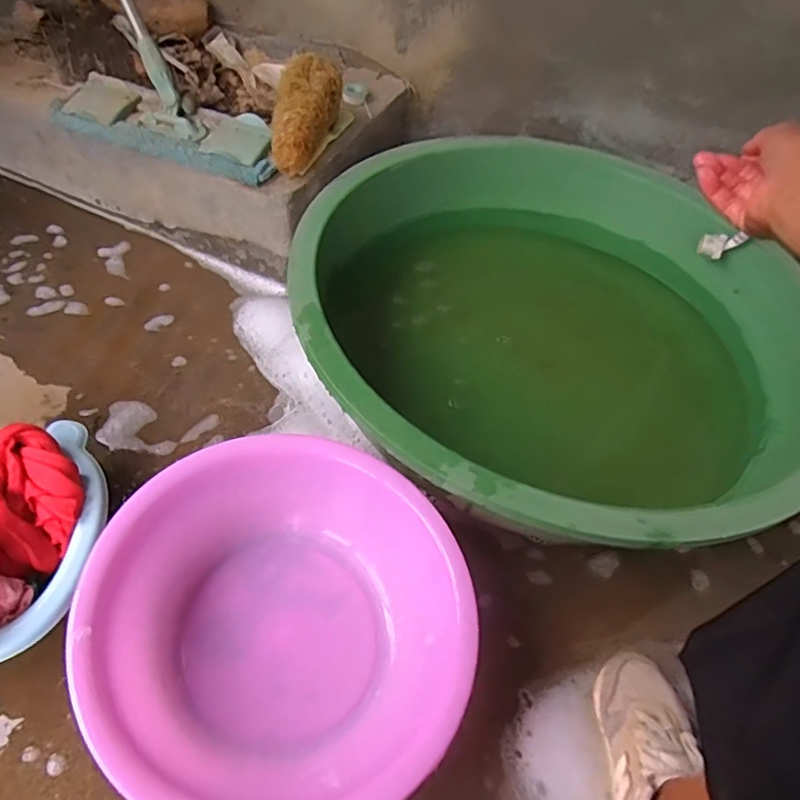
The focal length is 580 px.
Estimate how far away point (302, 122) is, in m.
0.851
